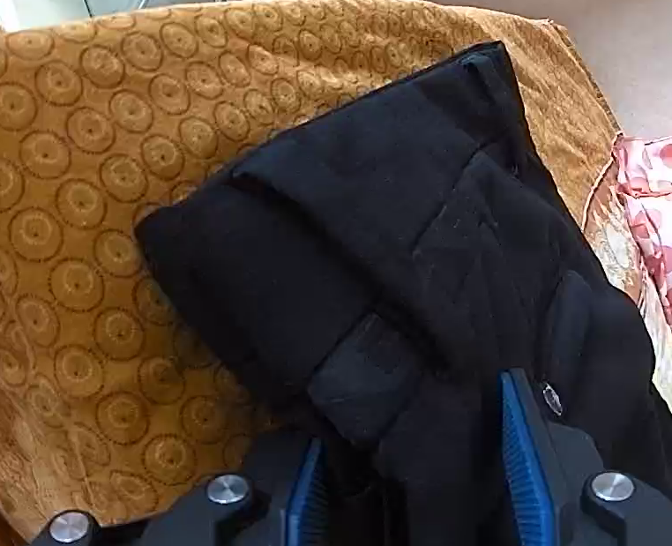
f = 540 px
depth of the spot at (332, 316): 11 cm
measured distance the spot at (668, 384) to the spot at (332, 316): 43 cm
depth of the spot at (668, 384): 41 cm
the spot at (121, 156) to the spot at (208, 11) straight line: 6 cm
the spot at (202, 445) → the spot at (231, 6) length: 12 cm
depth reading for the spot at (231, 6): 15 cm
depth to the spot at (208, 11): 14 cm
